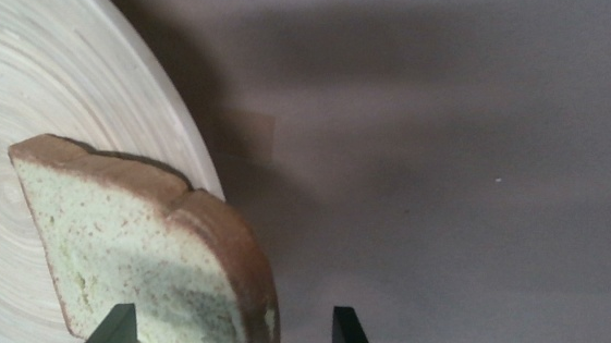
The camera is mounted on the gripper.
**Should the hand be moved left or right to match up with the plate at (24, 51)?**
left

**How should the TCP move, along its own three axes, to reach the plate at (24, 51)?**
9.6 cm left, 10.9 cm up and 3.5 cm forward

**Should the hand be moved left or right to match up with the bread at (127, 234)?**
left

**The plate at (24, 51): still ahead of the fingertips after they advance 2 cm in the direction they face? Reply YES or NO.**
YES

